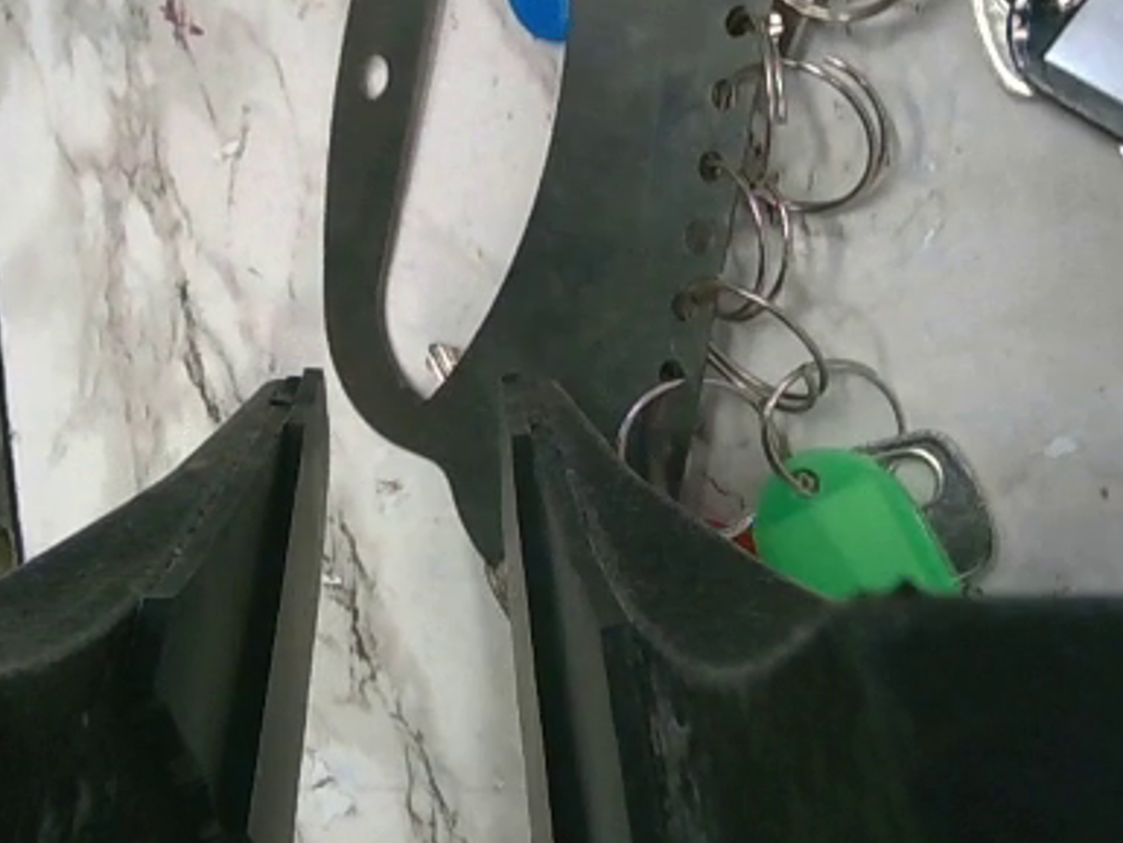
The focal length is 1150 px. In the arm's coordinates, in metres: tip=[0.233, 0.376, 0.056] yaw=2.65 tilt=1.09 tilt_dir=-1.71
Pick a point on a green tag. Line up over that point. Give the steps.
Green tag: pixel (850, 538)
Where the gripper would land: (562, 400)
Offset right in the picture ≈ 0.046 m
Offset up in the picture ≈ -0.018 m
Picture right, in the arm's axes = (cos(yaw), sin(yaw)) = (cos(2.65), sin(2.65)) = (-0.882, 0.472)
Picture up, in the arm's axes = (-sin(yaw), cos(yaw)) = (-0.472, -0.882)
Move = offset right · picture right + offset up · picture up = 0.046 · (-0.882, 0.472) + (-0.018) · (-0.472, -0.882) = (-0.032, 0.038) m
Goal = tip + move = (0.233, 0.376) + (-0.032, 0.038) = (0.201, 0.414) m
Distance to move = √((-0.032)² + 0.038²) = 0.050 m
Already lined up (within 0.02 m)? 0.050 ≥ 0.02, so no
